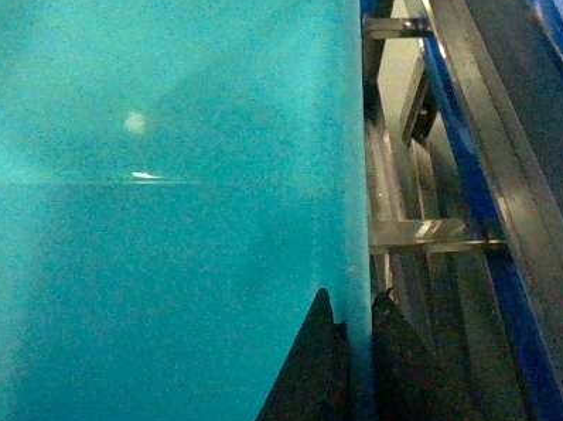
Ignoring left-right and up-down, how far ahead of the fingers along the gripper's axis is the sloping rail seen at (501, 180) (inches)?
8.6
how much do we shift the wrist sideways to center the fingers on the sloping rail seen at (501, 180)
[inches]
right 4.2
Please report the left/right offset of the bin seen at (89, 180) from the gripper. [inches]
left 3.8
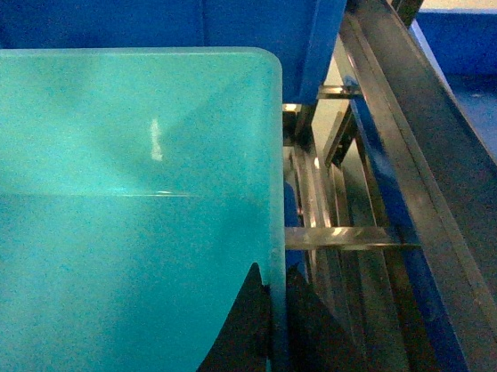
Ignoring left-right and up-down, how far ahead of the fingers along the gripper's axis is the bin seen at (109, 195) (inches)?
4.7
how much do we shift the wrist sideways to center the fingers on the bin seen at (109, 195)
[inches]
left 3.8
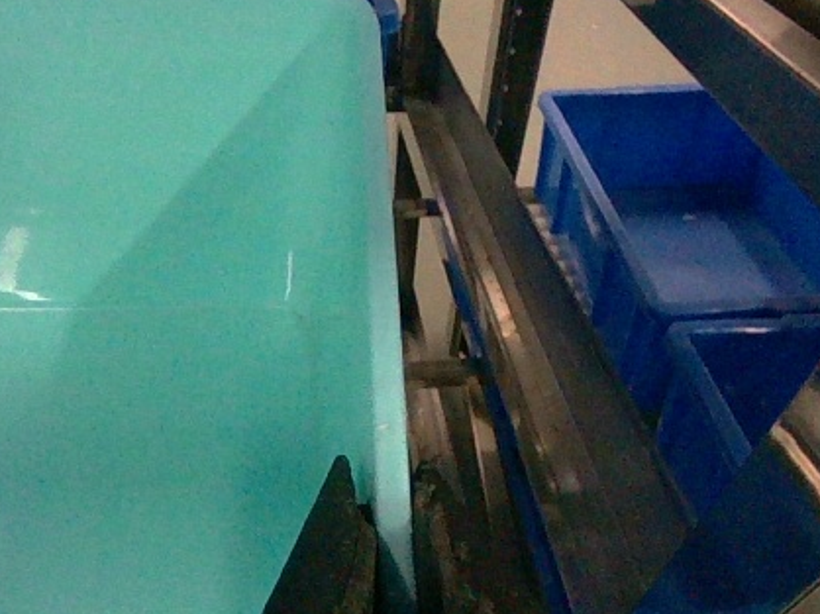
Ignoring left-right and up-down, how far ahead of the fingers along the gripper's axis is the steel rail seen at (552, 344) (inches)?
12.7
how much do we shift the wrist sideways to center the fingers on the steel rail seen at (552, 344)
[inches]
right 5.1
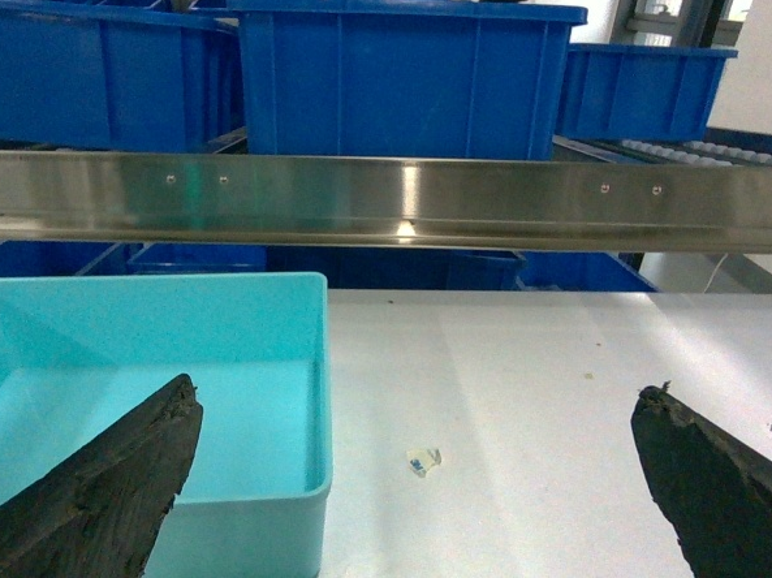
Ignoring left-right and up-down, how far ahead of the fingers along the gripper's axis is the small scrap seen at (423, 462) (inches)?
8.3
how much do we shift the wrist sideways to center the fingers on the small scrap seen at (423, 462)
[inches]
right 1.2
